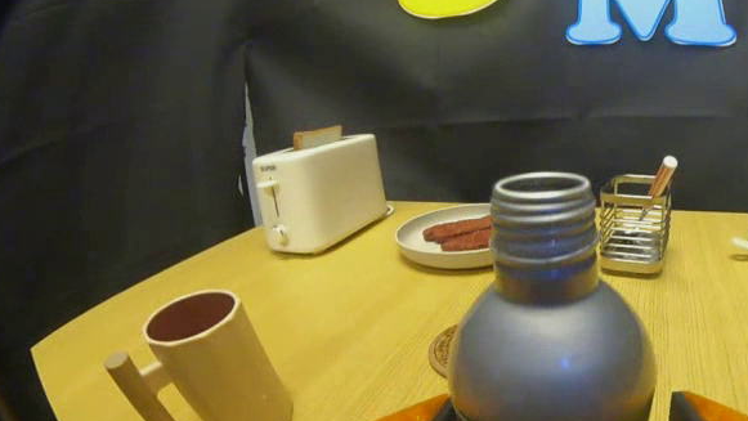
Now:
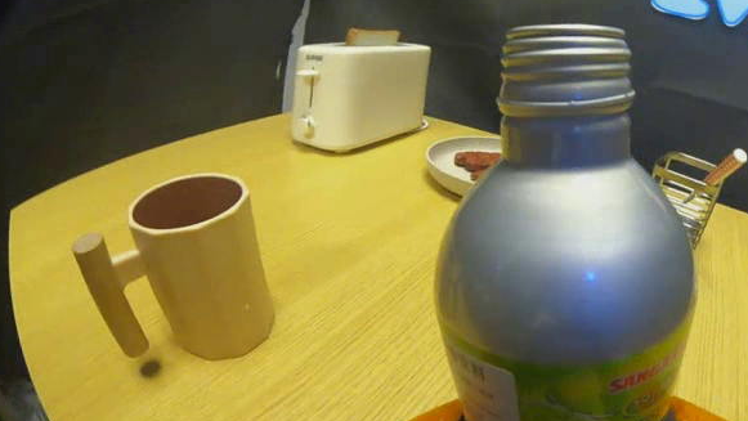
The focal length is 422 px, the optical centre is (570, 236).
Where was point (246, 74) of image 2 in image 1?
[209, 188]
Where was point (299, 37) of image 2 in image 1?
[250, 148]
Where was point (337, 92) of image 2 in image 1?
[299, 197]
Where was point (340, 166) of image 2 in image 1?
[320, 265]
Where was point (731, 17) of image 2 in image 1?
[644, 31]
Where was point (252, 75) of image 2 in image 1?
[215, 188]
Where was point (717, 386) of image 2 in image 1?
[709, 377]
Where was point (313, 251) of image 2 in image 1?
[314, 340]
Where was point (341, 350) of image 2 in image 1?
[358, 420]
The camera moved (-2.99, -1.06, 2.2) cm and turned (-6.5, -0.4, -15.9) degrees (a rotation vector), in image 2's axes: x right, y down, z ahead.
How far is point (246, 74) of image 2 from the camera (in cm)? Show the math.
Match in image 1: (209, 188)
Lens distortion: too large to triangulate
Depth by eye ≈ 74.6 cm
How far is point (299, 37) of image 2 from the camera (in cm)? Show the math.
Match in image 1: (250, 148)
Lens distortion: too large to triangulate
Depth by eye ≈ 86.9 cm
